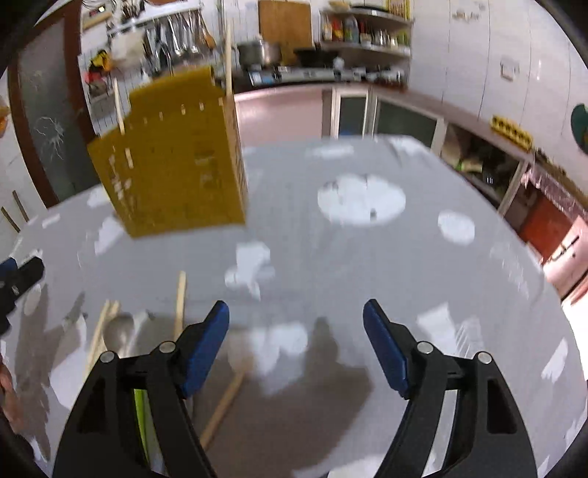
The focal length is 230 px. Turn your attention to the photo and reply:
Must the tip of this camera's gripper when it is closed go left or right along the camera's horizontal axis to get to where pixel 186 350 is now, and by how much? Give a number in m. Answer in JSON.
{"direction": "left", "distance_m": 0.042}

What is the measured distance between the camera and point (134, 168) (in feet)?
0.55

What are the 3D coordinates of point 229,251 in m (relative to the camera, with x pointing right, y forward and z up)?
(-0.062, 0.210, -0.010)

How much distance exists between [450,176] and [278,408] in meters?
0.41

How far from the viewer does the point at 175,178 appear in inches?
7.30

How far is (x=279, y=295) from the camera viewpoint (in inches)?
6.94

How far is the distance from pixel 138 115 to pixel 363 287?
0.30 metres

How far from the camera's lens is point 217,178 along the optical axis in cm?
19.5

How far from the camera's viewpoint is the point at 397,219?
234 millimetres

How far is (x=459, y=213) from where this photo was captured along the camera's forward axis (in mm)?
242

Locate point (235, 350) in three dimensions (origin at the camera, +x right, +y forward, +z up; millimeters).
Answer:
(-43, 146, -78)

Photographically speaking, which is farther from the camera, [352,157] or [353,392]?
[352,157]

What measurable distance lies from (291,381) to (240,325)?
56mm

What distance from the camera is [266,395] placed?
0.403 ft

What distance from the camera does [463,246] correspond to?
0.668 feet

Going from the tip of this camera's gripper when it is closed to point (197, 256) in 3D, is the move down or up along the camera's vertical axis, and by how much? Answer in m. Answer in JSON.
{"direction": "up", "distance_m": 0.022}

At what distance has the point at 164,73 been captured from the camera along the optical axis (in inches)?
35.19

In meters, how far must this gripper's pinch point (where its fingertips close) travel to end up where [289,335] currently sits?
0.04

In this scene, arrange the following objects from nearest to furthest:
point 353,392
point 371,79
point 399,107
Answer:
point 353,392 < point 399,107 < point 371,79

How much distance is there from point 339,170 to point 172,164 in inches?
8.63

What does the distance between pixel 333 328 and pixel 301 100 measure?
1.25 meters

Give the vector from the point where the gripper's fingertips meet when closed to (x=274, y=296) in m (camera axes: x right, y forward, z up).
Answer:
(-0.018, 0.047, -0.007)

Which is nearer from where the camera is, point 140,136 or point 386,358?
point 386,358

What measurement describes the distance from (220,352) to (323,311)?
0.273 ft

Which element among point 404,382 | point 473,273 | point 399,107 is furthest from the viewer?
point 399,107

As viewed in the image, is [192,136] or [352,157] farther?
[352,157]

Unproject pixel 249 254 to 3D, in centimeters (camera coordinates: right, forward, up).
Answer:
(-4.2, 20.6, -1.2)
